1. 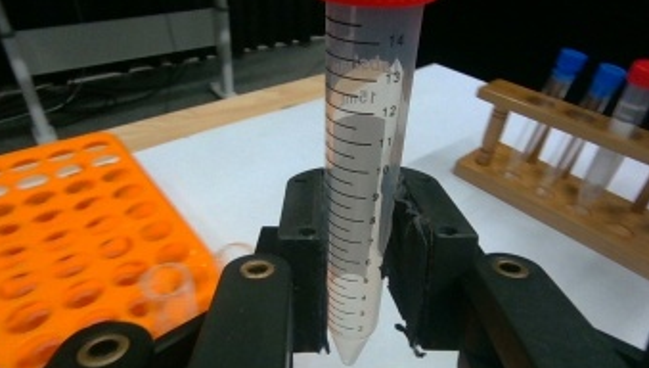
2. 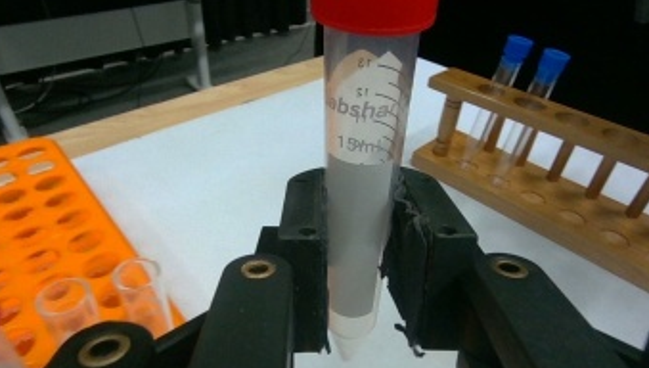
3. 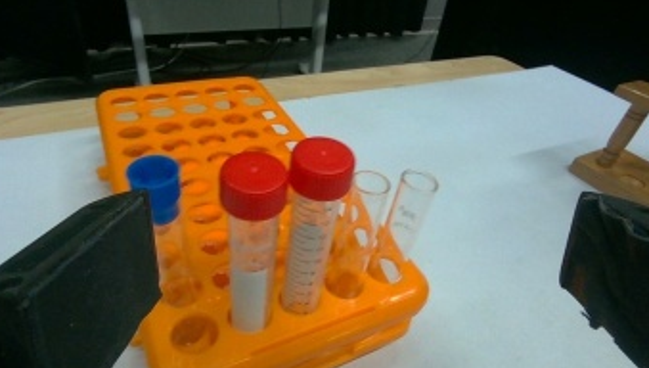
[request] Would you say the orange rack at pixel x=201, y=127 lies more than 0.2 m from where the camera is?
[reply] Yes
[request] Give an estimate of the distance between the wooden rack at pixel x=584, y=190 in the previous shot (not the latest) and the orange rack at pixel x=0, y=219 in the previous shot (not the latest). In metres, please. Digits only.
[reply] 0.411
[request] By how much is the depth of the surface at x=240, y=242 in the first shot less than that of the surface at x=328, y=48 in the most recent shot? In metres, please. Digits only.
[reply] 1.982
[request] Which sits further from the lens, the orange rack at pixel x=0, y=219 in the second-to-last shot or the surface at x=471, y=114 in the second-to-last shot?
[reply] surface at x=471, y=114 in the second-to-last shot
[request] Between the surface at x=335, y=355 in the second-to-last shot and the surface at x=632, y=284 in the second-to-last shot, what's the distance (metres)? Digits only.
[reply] 0.211
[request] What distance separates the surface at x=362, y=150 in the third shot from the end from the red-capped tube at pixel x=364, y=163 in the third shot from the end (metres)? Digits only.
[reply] 0.003
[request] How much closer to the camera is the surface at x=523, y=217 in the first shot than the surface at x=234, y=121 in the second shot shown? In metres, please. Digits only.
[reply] 0.090
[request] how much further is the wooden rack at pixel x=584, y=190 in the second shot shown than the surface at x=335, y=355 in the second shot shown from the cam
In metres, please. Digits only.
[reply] 0.111
